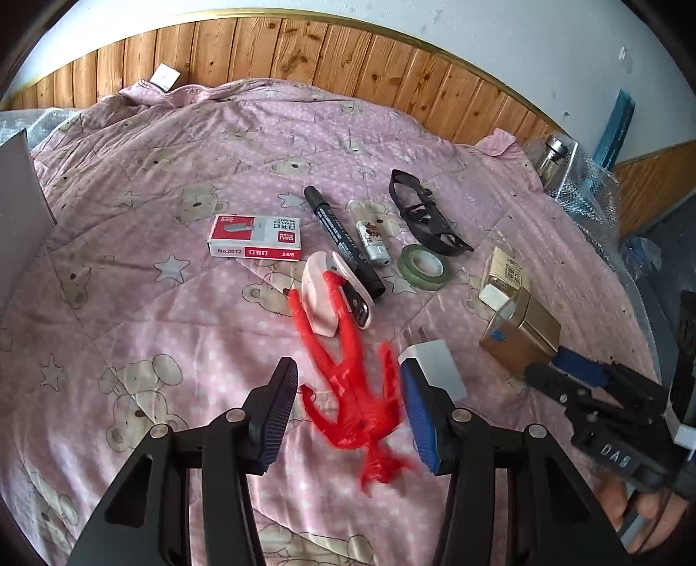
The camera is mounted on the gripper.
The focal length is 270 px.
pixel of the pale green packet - can't see any pale green packet
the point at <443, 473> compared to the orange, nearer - orange not found
depth order the white charger plug vs the point at <330, 205> - farther - the point at <330, 205>
